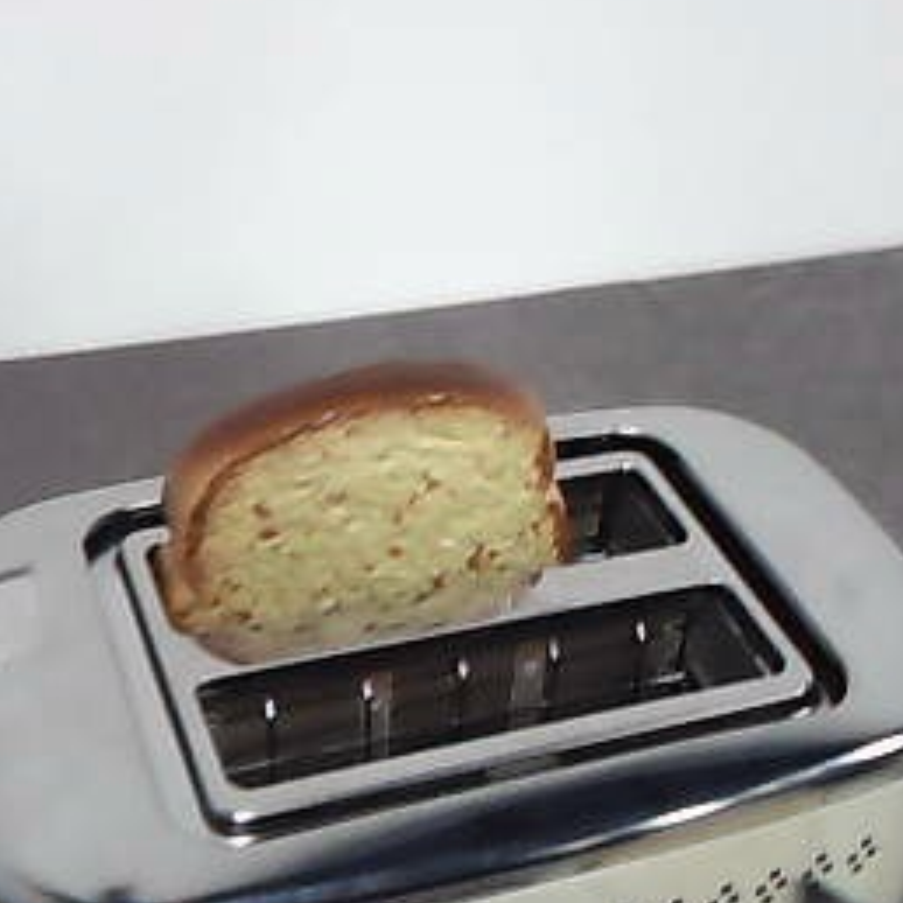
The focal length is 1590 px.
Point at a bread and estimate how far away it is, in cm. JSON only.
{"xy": [369, 502], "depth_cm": 39.6}
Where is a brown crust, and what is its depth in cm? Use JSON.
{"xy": [400, 386], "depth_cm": 38.7}
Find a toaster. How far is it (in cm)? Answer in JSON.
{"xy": [453, 887], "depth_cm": 33.7}
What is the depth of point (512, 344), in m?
0.841
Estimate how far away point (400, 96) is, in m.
0.783
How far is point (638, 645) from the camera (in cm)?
41.3
